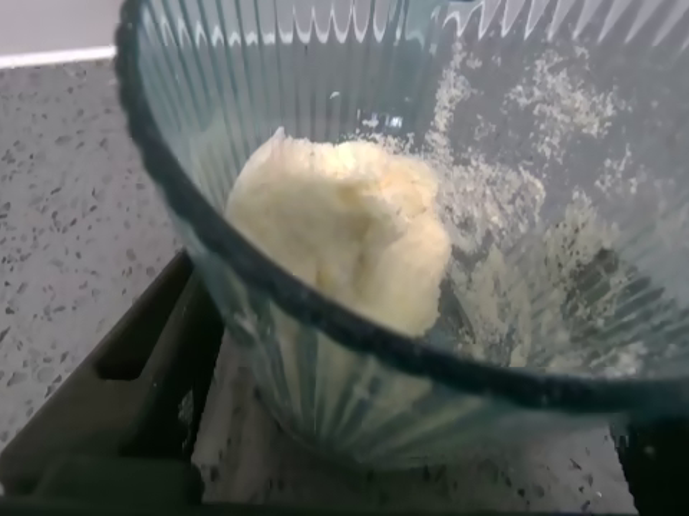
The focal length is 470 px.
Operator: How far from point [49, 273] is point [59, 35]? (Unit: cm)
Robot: approximately 10.1 cm
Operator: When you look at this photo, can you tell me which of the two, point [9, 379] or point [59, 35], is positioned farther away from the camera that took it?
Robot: point [59, 35]
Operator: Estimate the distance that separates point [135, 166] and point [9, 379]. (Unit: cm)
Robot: approximately 7.6 cm
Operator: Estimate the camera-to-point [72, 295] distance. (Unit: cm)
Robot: approximately 13.8 cm
